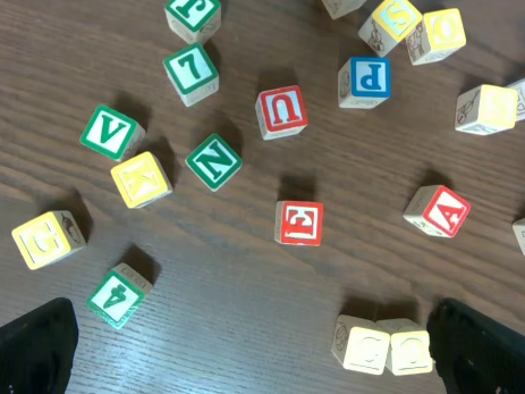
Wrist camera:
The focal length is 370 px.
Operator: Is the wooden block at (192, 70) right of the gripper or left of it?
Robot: Left
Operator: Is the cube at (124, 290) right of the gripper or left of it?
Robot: Left
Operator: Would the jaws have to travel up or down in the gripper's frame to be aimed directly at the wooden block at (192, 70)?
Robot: Up
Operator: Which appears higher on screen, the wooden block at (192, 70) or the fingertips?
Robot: The wooden block at (192, 70)
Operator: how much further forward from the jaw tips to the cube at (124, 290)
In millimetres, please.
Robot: 121 millimetres
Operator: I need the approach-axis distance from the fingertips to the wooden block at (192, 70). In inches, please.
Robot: 7.8 inches
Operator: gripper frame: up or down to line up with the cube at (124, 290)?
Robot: Down
